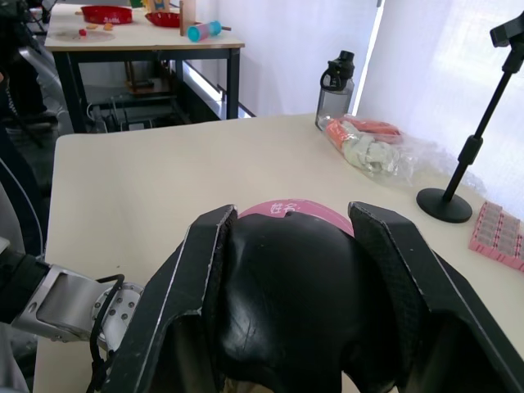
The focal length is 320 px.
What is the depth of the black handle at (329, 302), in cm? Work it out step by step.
Actual span ≈ 3.7 cm
Edge pixels: (218, 302), (390, 302)
Span in pixels = 390 - 218 = 172 px
Depth = focal length × actual span / span in pixels = 320 × 3.7 / 172 = 6.9 cm
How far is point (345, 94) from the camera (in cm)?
82.3
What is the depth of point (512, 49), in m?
0.485
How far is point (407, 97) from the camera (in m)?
0.887
